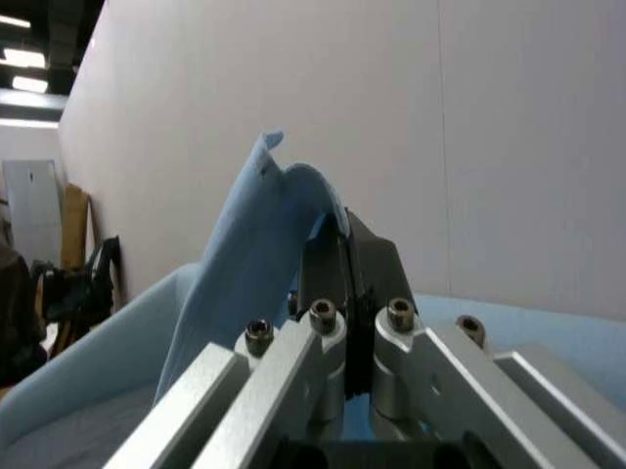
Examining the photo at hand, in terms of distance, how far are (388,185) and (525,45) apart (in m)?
0.307

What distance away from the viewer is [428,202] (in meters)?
0.654

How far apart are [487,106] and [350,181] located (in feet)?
1.069

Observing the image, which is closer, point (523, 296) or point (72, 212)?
point (523, 296)

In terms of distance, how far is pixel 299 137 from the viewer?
0.910 meters

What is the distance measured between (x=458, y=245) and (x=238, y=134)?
80.5 cm

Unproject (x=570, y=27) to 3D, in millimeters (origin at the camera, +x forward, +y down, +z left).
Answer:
(466, -233, -387)

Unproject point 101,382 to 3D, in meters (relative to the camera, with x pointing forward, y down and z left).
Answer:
(1.169, 0.406, 0.778)

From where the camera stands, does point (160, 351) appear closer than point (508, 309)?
No

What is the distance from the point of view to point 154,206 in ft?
6.004

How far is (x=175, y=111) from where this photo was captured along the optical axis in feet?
4.904

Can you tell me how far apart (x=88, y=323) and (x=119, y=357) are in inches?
68.74

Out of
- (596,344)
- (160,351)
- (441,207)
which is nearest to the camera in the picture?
(596,344)

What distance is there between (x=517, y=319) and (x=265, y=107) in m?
0.800

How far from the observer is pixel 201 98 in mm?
1307

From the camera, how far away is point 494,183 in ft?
1.844

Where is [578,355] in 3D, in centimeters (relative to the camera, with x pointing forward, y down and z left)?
(44.7, 12.6, -38.2)

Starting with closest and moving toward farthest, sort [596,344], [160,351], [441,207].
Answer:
[596,344] → [441,207] → [160,351]

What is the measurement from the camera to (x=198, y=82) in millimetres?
1307

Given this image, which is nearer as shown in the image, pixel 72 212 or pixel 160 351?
pixel 160 351

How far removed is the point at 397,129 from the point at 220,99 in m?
0.761

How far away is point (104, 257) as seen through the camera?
2621 mm

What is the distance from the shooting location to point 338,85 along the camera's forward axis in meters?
0.790
